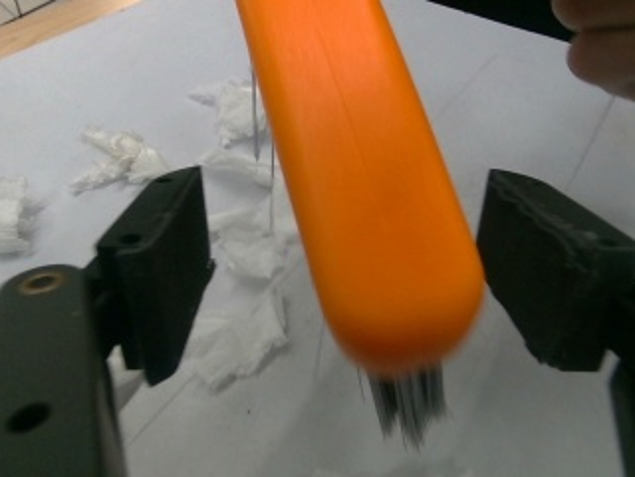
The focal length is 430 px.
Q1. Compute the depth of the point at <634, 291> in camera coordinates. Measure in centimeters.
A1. That's 7.7 cm.

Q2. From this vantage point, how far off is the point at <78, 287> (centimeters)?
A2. The depth is 7.4 cm.

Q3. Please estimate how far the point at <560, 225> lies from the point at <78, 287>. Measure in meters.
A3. Around 0.089 m.

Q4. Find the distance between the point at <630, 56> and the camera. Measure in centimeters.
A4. Approximately 11.6 cm.

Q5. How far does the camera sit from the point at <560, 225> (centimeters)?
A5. Approximately 8.2 cm.

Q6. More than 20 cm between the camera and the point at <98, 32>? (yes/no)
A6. Yes.

